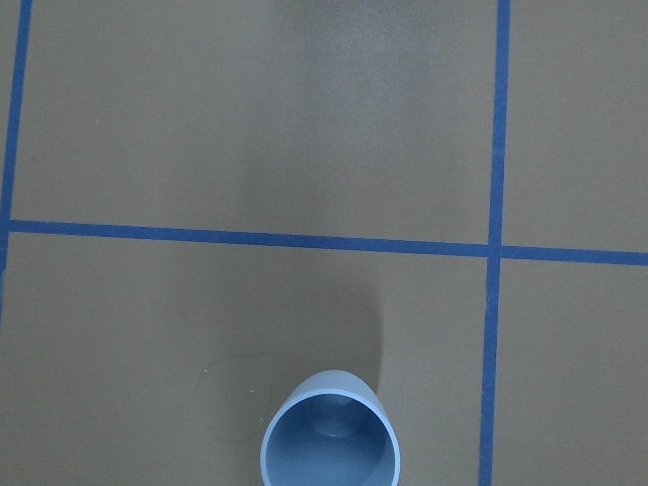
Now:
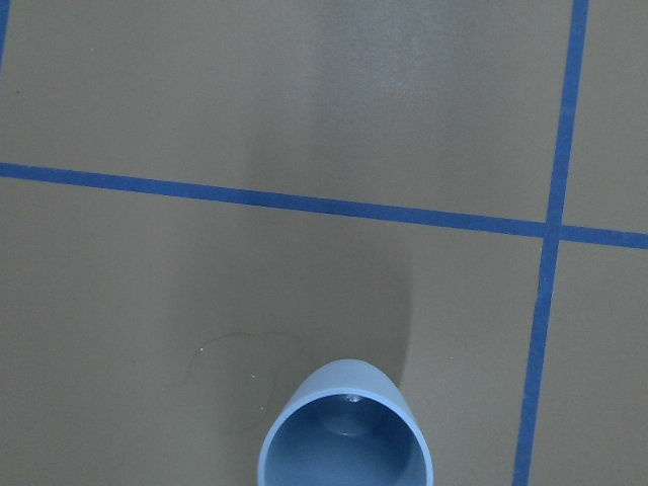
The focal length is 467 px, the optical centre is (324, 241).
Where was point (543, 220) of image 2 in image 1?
[485, 242]
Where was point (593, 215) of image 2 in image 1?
[527, 235]
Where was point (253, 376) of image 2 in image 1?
[250, 391]
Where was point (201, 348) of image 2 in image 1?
[204, 371]
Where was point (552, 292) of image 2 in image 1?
[498, 301]
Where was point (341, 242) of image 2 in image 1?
[319, 271]
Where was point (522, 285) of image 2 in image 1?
[473, 297]
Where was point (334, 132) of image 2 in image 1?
[307, 179]
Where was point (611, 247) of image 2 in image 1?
[543, 261]
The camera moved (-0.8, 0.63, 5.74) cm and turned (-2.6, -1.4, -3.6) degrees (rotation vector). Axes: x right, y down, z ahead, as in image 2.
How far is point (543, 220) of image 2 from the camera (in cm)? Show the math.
In image 1: (485, 242)
Lens distortion: small
Without the rotation = (485, 242) rotated by (2.6, 1.4, 3.6) degrees = (498, 231)
Disparity in x = 498 - 543 = -45 px
Pixels from centre = 498 - 324 = 174 px
Depth = (focal length * move right - pixels from centre * move ahead) / disparity = (467 * (-0.8) - 174 * 5.74) / (-45) = (-373.6 - 998.76) / (-45) = -1372.36 / (-45) = 30.5 cm
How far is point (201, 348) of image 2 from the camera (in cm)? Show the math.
In image 1: (204, 371)
Lens distortion: small
Without the rotation = (204, 371) rotated by (2.6, 1.4, 3.6) degrees = (210, 340)
Disparity in x = 210 - 201 = 9 px, too small to triangulate
Depth by eye ≈ 32.6 cm
